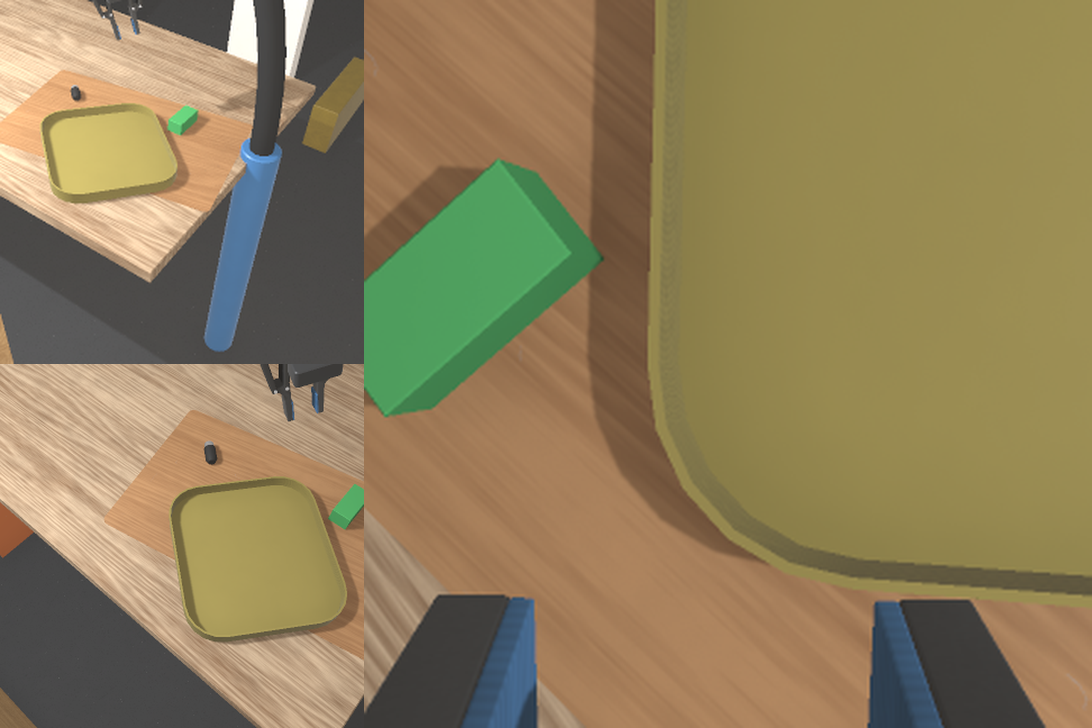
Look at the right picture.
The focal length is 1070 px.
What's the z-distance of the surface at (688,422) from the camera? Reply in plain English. From the lens, the surface at (688,422) is about 321mm away.
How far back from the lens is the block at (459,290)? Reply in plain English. The block at (459,290) appears at a camera distance of 305mm.
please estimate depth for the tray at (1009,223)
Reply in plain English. From where the picture was taken, the tray at (1009,223) is about 300mm away.
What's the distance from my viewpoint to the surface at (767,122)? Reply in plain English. The camera sees the surface at (767,122) at a depth of 313mm.
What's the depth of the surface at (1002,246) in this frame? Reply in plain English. As far as I can tell, the surface at (1002,246) is 300mm from the camera.
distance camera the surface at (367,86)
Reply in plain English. From the viewpoint of this photo, the surface at (367,86) is 342mm away.
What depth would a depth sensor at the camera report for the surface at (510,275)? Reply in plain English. The distance between the lens and the surface at (510,275) is 301mm.
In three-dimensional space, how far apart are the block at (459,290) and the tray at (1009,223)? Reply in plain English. Measured in 3D, the distance from the block at (459,290) to the tray at (1009,223) is 157mm.
